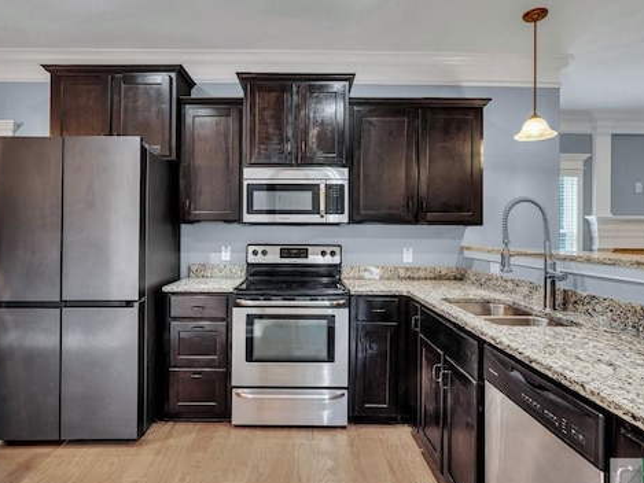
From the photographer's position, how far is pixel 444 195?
3.39 meters

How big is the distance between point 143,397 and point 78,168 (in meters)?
1.50

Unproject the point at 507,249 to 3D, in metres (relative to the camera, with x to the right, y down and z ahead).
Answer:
(1.07, 0.04, 2.50)

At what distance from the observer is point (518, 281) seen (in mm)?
2706

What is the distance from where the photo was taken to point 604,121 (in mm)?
5512

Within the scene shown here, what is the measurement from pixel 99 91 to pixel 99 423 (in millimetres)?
2326

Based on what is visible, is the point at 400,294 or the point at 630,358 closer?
the point at 630,358

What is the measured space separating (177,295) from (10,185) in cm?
123

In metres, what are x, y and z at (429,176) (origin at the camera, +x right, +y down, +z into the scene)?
(0.84, -0.52, 3.37)

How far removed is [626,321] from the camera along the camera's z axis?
5.99 feet

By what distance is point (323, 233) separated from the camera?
12.1 ft

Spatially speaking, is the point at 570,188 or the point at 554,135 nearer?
the point at 554,135

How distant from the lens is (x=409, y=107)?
3327 mm

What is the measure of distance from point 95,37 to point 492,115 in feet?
11.0

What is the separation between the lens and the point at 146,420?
278cm

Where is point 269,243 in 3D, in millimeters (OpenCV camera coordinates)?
(-444, 14, 3587)

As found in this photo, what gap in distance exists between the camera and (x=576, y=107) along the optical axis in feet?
17.2

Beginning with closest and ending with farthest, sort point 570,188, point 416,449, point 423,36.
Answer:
point 416,449 → point 423,36 → point 570,188

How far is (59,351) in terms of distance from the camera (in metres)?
2.60

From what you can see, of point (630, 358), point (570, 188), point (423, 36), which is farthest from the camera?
point (570, 188)

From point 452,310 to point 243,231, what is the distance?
6.65 ft

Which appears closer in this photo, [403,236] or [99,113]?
[99,113]

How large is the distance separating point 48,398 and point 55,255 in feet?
2.88
